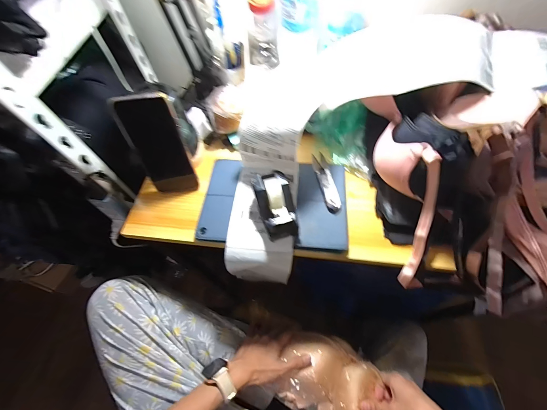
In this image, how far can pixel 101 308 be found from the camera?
0.416 m

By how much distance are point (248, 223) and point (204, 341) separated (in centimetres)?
23.5

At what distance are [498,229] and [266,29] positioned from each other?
0.472 metres

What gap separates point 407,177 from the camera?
0.336m

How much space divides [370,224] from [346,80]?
244 millimetres

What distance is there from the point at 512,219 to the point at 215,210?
1.413ft

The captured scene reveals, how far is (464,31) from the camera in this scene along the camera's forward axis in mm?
355

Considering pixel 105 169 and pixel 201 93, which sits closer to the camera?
pixel 105 169

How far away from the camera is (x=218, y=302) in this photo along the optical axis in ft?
2.876

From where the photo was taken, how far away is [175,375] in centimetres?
39.9

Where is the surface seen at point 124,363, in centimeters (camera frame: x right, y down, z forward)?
(-23.9, 25.5, 39.6)

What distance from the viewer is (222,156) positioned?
0.486 meters

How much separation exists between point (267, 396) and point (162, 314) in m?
0.237

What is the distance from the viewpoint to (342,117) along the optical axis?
44.4cm

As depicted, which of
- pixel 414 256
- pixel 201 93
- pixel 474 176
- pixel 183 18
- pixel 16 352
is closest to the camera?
pixel 474 176

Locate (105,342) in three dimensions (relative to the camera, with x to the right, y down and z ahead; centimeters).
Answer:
(-27.2, 22.4, 40.2)

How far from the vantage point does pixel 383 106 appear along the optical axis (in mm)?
410

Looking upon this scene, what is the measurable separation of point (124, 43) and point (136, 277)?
435 millimetres

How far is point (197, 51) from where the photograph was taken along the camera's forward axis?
448 mm

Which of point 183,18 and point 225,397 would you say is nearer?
point 225,397

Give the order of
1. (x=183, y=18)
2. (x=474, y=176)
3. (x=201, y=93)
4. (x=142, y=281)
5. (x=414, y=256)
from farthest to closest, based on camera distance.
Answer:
(x=201, y=93) > (x=142, y=281) > (x=183, y=18) > (x=414, y=256) > (x=474, y=176)

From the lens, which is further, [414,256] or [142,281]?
[142,281]

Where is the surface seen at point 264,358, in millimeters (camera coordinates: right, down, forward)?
(-15, 264, 418)
